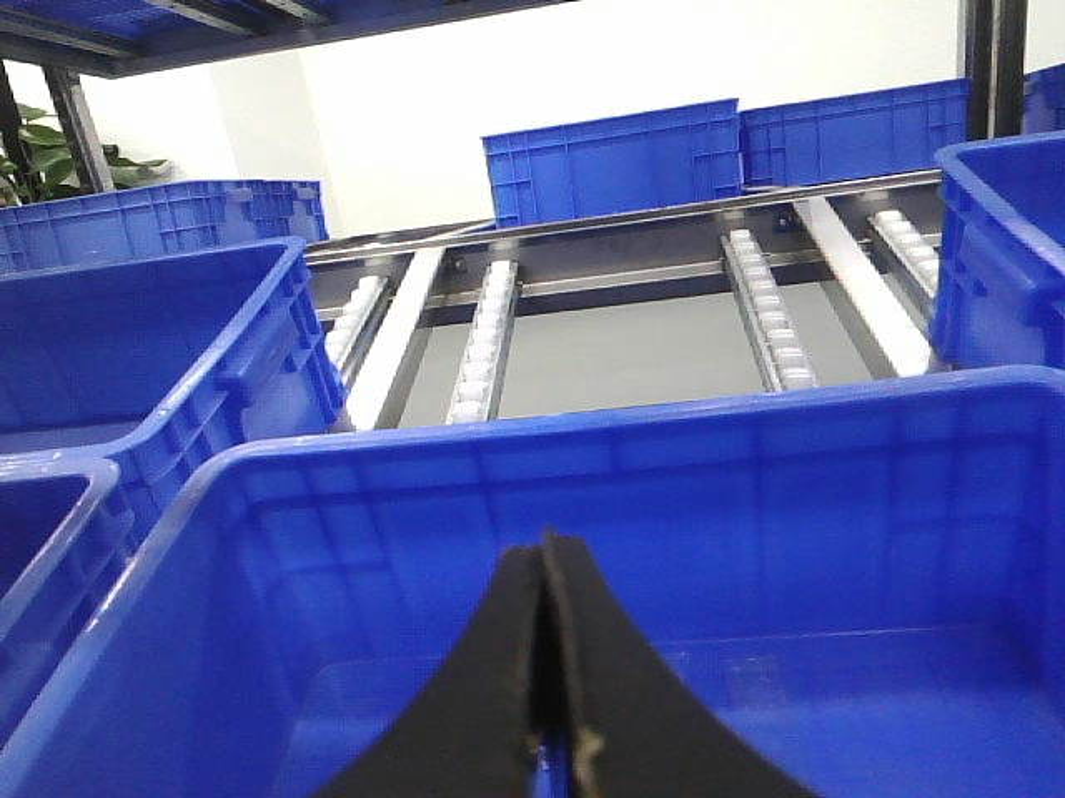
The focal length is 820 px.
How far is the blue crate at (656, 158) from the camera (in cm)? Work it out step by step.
Physical size ≈ 42.1 cm
Edges: (491, 184), (738, 146)
Size in the image = sqrt((738 - 491)^2 + (184 - 146)^2) = 250 px
Depth = focal length * physical size / size in the image = 820 * 42.1 / 250 = 138.1 cm
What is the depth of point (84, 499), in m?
0.42
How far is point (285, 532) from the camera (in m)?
0.45
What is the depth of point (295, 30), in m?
1.93
